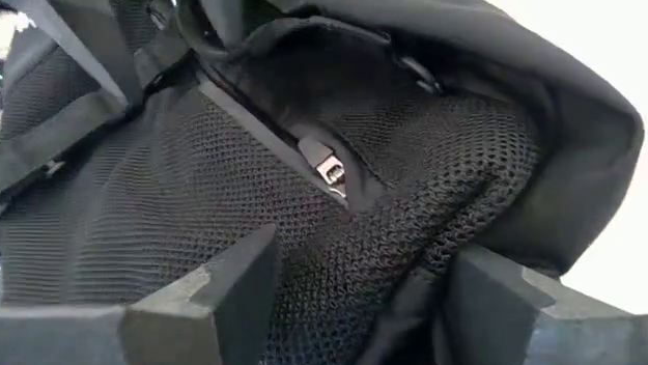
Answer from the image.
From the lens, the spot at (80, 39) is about 0.138 m away.
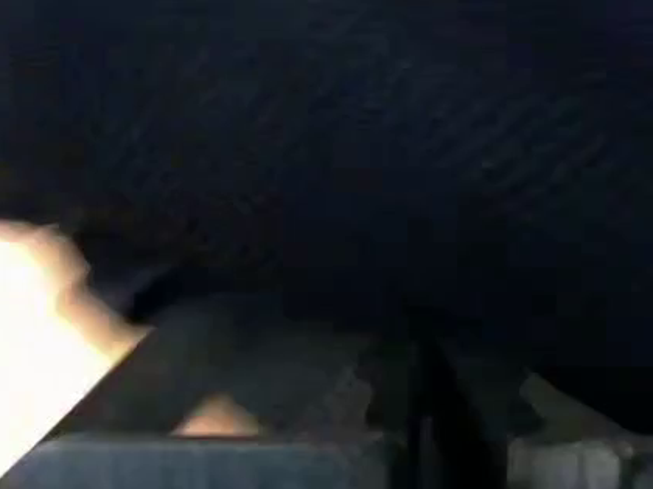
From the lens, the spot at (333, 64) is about 0.104 m away.
